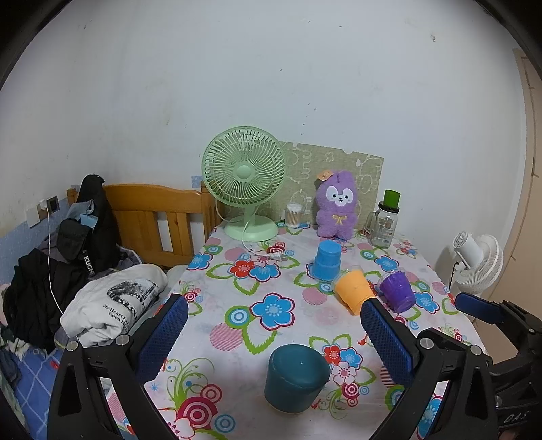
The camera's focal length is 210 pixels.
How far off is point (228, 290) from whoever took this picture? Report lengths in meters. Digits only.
0.420

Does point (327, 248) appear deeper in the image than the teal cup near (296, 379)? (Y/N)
Y

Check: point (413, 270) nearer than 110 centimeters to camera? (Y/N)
Y

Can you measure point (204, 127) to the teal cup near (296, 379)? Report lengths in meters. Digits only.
0.742

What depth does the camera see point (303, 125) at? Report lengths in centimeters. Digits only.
61.3

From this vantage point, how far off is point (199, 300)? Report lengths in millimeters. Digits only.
386

